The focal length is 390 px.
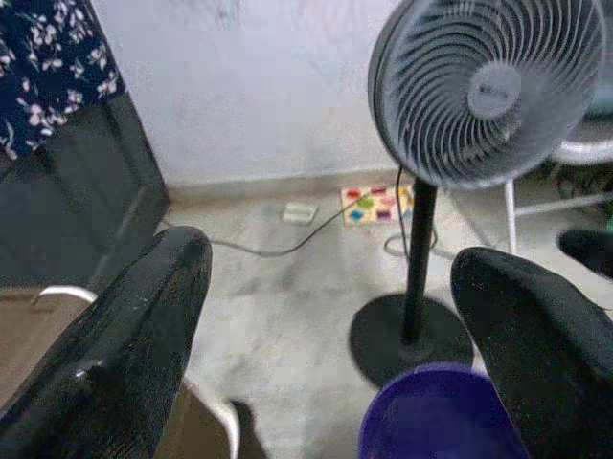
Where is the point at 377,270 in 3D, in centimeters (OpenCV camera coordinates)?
(19.1, 11.4, 107.3)

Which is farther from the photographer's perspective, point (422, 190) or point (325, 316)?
point (325, 316)

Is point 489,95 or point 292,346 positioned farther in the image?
point 292,346

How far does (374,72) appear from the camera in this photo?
430mm

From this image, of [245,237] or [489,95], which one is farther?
[245,237]

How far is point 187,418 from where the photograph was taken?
27.0cm

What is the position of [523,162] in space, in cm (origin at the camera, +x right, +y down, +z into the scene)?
(26.8, -8.4, 48.3)

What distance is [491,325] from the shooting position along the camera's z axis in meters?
0.085

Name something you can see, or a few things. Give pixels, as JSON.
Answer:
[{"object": "white wall", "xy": [250, 87]}]

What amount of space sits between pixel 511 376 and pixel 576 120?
0.496m

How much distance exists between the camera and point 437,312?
36.78 inches

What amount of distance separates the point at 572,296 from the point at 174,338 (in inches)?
2.93

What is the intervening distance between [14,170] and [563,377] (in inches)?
35.64

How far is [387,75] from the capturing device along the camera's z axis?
16.33 inches

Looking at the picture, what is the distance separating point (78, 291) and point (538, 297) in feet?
0.779

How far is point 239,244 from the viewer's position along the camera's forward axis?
1196mm

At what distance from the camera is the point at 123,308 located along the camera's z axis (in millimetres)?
64

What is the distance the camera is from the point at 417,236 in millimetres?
694
